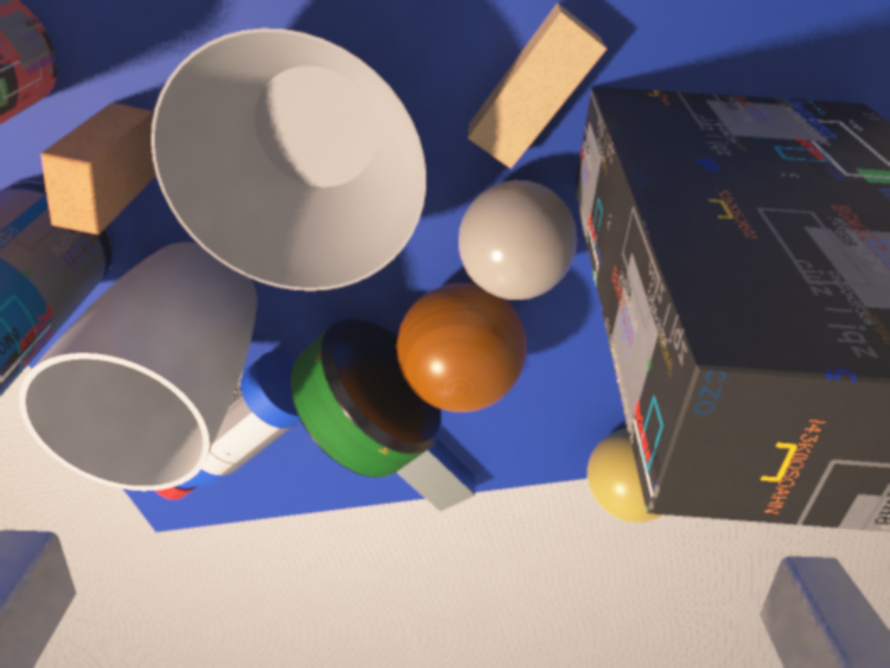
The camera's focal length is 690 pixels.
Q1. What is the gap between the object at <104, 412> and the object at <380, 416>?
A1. roughly 2.4 centimeters

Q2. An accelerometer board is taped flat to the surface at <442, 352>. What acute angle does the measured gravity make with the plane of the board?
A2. roughly 54°

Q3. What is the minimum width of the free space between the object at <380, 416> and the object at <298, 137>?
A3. roughly 4.1 centimeters

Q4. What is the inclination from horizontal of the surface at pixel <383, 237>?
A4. roughly 66°

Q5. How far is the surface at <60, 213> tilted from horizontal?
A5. roughly 0°

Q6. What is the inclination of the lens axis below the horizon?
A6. roughly 54°

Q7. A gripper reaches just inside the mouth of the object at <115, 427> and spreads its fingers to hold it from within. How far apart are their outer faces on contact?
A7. roughly 7.8 centimeters

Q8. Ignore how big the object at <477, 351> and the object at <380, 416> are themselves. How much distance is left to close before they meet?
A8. roughly 0.5 centimeters

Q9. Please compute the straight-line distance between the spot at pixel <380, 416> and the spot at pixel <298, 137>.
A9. roughly 14.3 centimeters

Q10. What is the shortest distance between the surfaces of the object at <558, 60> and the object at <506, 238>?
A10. roughly 0.6 centimeters

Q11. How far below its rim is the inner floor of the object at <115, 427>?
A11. roughly 10.7 centimeters

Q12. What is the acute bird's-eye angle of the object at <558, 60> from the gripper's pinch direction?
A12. roughly 58°

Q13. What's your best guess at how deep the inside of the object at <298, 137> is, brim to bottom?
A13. roughly 5.3 centimeters

